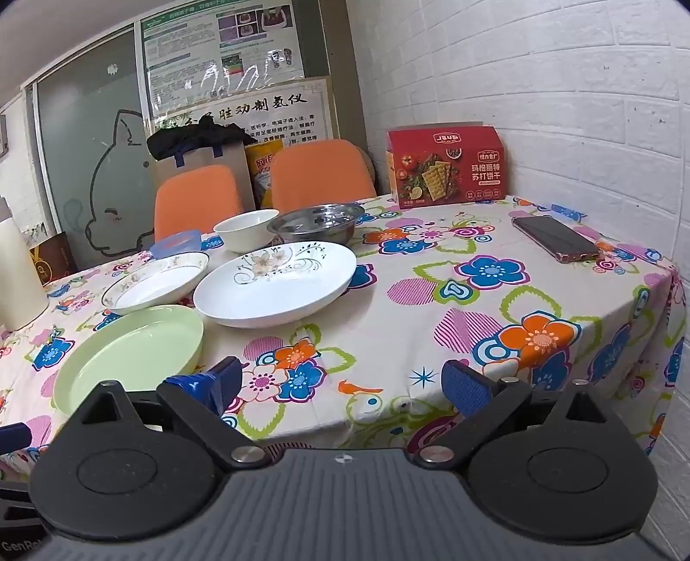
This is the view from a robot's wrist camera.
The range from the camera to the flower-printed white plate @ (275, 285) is 37.2 centimetres.
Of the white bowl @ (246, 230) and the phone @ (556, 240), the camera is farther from the white bowl.
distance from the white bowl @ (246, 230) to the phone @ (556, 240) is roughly 44.4 centimetres
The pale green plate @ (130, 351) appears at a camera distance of 28.4 centimetres.
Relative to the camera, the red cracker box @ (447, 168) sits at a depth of 56.8 centimetres.
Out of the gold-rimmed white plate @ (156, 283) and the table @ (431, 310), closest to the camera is the table.
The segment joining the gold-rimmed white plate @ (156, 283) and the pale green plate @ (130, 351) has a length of 18.0 centimetres.
